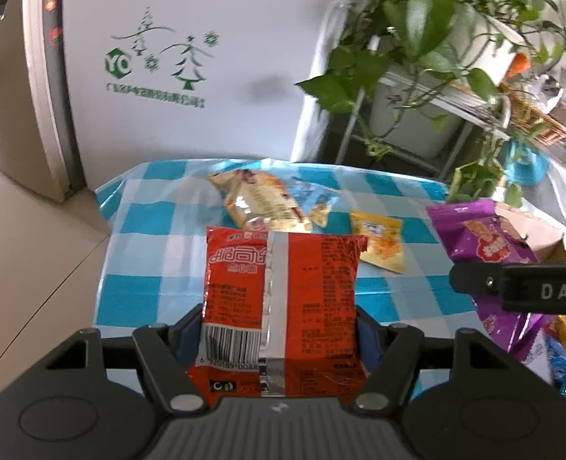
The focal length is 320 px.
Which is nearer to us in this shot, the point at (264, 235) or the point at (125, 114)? point at (264, 235)
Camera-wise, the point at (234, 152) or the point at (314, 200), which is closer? point at (314, 200)
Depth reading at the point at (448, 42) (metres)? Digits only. 0.296
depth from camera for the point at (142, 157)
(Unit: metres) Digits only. 0.558
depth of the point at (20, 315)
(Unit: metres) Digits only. 0.458
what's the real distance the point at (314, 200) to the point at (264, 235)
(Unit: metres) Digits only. 0.230
